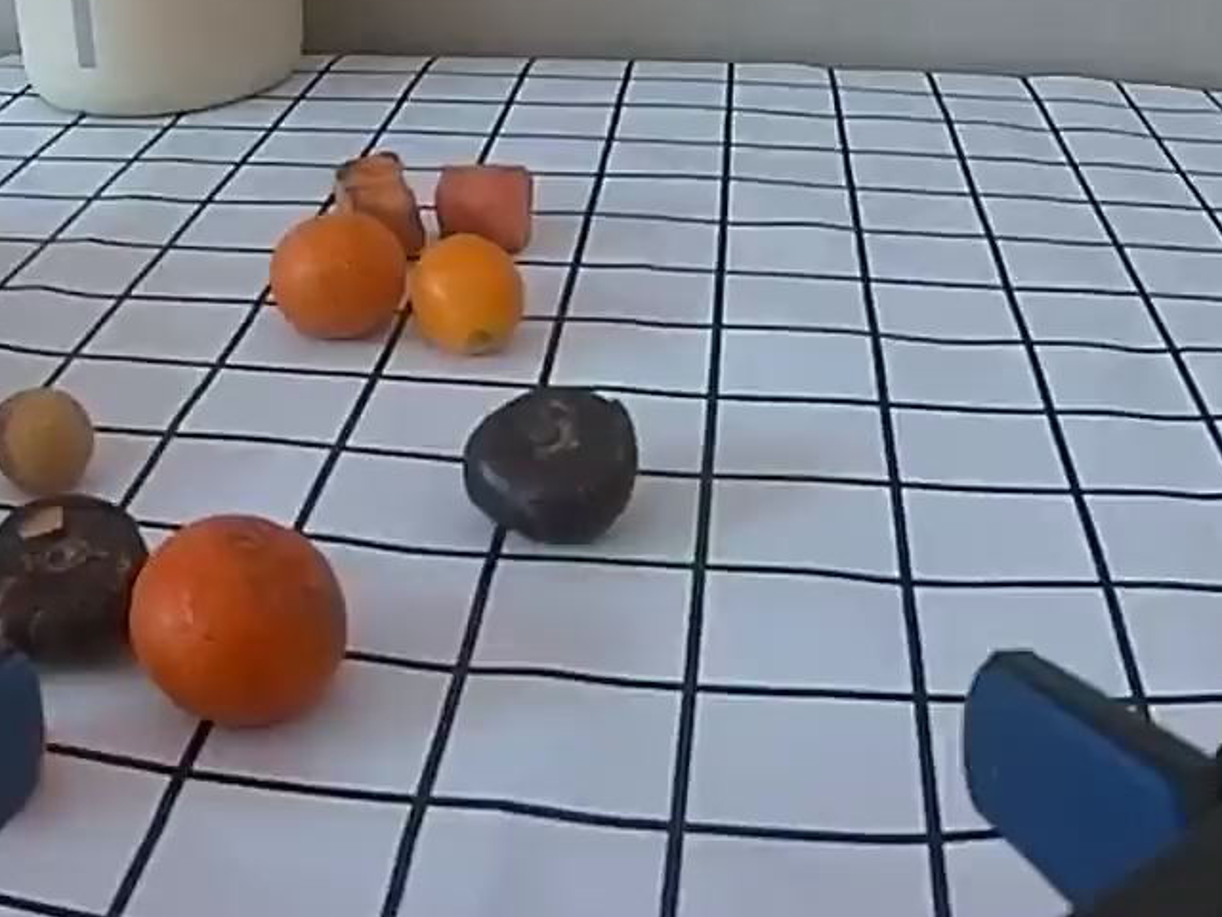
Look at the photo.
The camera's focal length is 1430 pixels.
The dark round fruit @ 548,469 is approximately 4 centimetres in width.
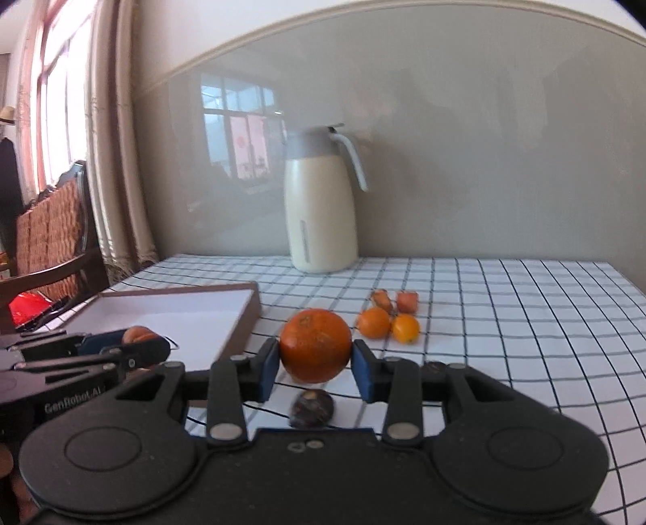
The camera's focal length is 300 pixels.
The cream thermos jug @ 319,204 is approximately 13 centimetres in width.
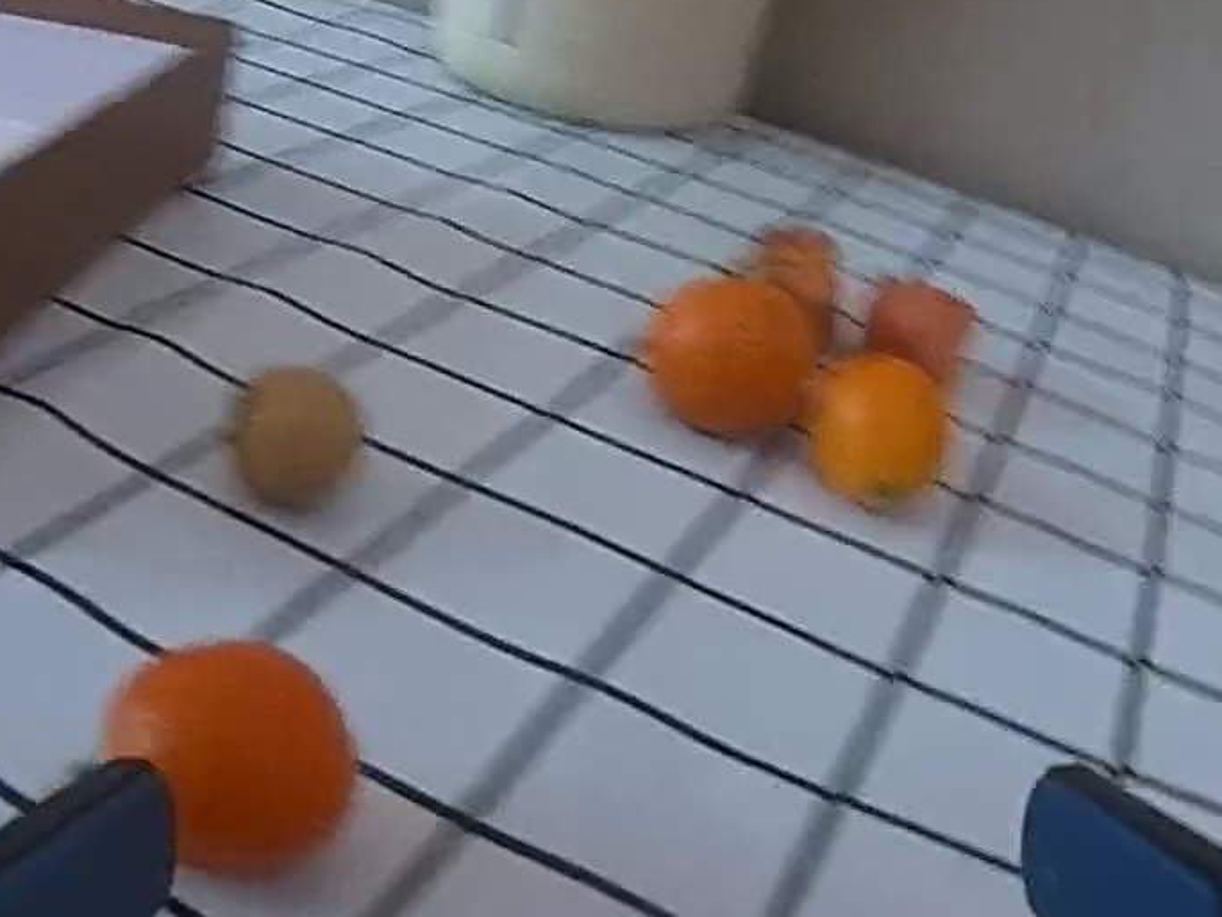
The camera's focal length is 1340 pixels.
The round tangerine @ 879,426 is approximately 3 centimetres in width.
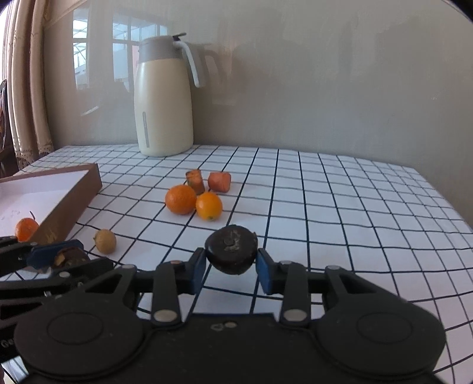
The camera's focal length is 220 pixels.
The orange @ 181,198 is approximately 4 centimetres in width.
